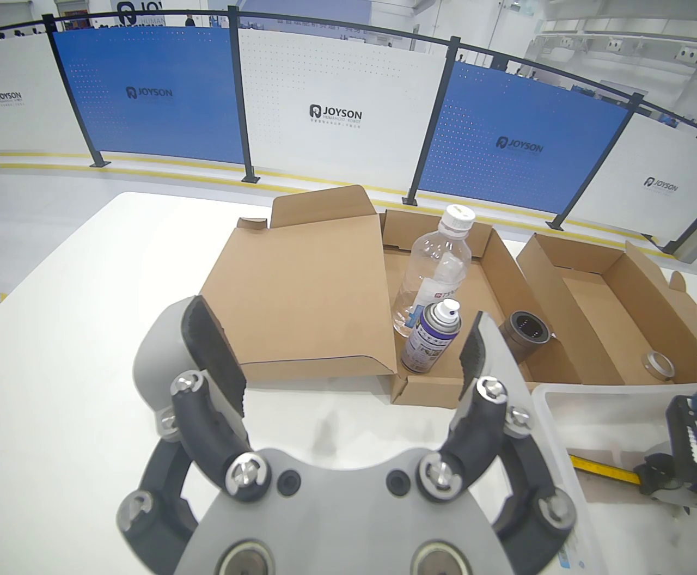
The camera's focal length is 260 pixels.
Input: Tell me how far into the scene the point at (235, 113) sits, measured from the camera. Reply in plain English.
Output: It's about 1974 mm away.
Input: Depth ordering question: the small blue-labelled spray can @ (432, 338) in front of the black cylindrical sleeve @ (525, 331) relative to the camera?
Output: yes
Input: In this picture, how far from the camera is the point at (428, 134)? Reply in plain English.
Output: Maybe 1984 mm.
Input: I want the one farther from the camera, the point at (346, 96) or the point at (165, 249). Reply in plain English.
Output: The point at (346, 96), by depth.
